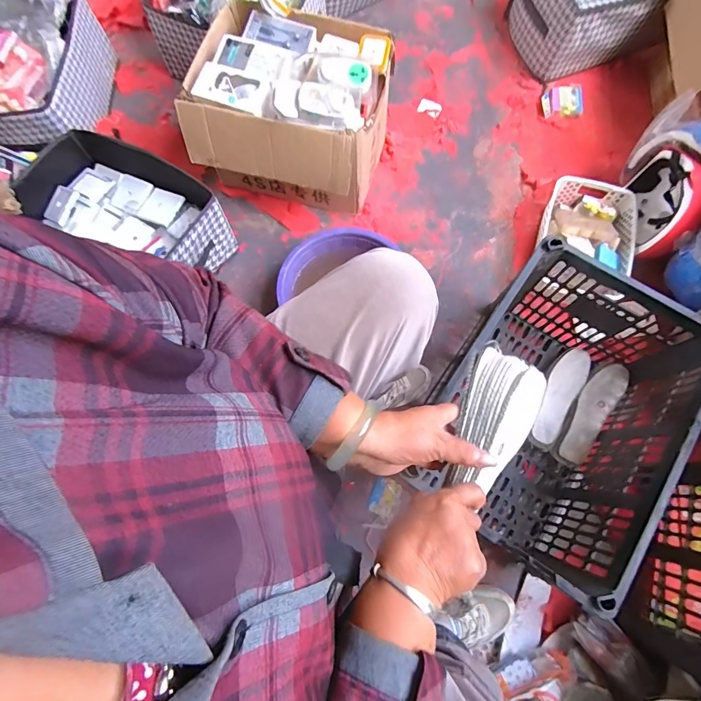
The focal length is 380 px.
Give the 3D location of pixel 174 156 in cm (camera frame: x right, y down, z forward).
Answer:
(-50.0, -54.7, 111.6)

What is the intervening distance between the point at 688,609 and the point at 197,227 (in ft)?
3.772

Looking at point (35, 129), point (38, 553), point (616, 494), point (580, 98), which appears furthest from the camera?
point (580, 98)

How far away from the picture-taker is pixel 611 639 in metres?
0.649

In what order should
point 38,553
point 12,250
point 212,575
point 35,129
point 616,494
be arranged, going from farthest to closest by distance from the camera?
point 35,129, point 616,494, point 212,575, point 12,250, point 38,553

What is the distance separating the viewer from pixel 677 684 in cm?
57.6

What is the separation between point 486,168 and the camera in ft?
3.546

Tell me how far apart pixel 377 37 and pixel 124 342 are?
92.8cm

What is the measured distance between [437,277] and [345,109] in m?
0.413

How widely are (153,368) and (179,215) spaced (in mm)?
843

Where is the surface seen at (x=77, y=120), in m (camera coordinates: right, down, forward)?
(-0.722, -0.605, 1.051)

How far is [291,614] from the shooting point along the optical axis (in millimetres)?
228

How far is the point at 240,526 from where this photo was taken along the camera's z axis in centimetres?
22.1

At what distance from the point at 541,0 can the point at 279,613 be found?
1501 mm

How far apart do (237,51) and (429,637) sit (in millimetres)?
1030

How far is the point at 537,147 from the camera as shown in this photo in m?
1.093

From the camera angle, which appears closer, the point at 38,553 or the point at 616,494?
the point at 38,553

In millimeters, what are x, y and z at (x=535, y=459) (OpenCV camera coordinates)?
(401, 239, 814)

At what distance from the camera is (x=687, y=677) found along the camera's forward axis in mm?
574

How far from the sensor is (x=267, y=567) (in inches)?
8.87

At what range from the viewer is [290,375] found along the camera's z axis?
0.338 meters

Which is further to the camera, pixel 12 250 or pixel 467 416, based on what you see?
pixel 467 416

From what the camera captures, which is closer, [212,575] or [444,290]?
[212,575]
